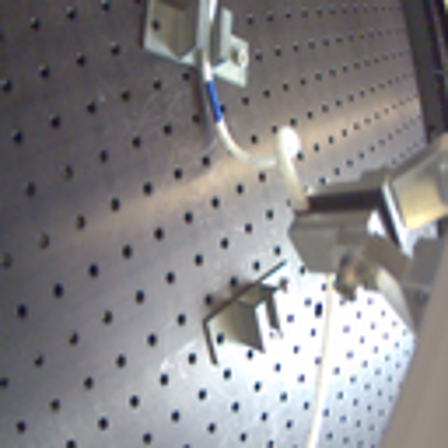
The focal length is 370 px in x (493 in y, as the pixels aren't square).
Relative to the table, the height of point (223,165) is 0.000 metres.
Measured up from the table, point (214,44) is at 0.024 metres.
